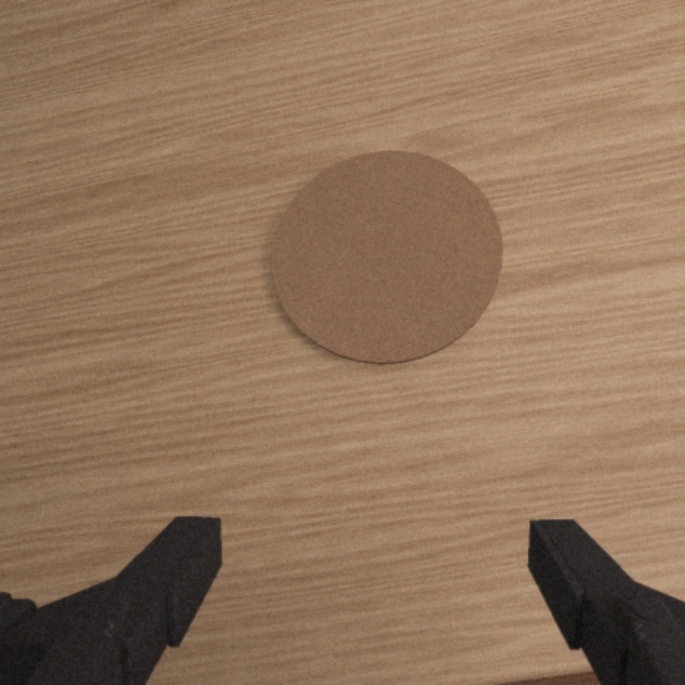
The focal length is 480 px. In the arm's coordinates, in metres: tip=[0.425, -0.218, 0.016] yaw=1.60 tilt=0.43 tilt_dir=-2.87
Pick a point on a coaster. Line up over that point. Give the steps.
Coaster: at (386, 256)
Going straight down, the gripper lands at: (401, 509)
Offset right in the image ≈ -0.005 m
Offset up in the image ≈ 0.105 m
Image right, in the arm's axes = (cos(yaw), sin(yaw)) = (cos(1.60), sin(1.60)) = (-0.029, 1.000)
Image up, in the arm's axes = (-sin(yaw), cos(yaw)) = (-1.000, -0.029)
Move = offset right * image right + offset up * image up = -0.005 * (-0.029, 1.000) + 0.105 * (-1.000, -0.029) = (-0.105, -0.008) m
Target = tip + move = (0.425, -0.218) + (-0.105, -0.008) = (0.320, -0.226) m
Length of the move = sqrt((-0.105)^2 + (-0.008)^2) = 0.105 m
Lined up before the move (within 0.02 m)? 0.105 >= 0.02, so no
